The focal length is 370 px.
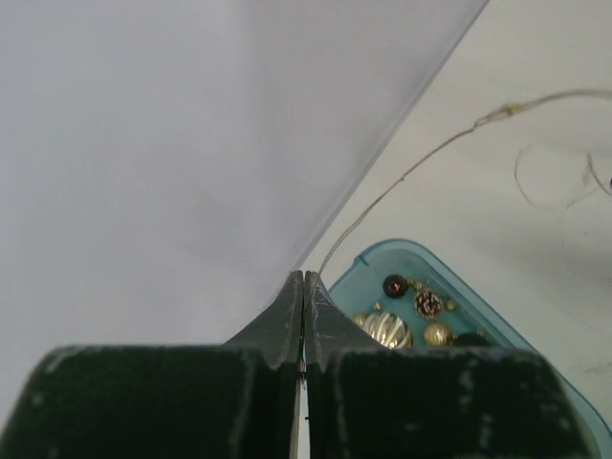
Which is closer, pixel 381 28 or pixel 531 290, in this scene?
pixel 531 290

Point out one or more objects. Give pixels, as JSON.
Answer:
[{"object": "thin wire", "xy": [421, 163]}]

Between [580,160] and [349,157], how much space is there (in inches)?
13.38

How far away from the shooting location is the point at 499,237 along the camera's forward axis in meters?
0.518

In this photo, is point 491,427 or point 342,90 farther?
point 342,90

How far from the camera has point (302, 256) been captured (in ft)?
2.374

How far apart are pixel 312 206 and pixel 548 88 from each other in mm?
404

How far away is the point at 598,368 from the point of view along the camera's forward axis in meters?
0.415

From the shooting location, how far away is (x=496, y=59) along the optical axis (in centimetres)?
60.1

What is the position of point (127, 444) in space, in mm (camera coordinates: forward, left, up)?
(29, 14, -17)

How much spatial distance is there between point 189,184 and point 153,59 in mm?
163

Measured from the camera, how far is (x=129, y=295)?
0.553m

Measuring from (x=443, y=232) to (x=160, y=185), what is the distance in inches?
16.24

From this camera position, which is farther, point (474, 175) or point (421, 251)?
point (474, 175)

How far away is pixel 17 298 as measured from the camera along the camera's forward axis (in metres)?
0.461

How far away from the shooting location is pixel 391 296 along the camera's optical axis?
0.560 m

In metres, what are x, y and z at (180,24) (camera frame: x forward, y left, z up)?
(0.407, 0.142, 0.229)

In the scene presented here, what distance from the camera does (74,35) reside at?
360mm
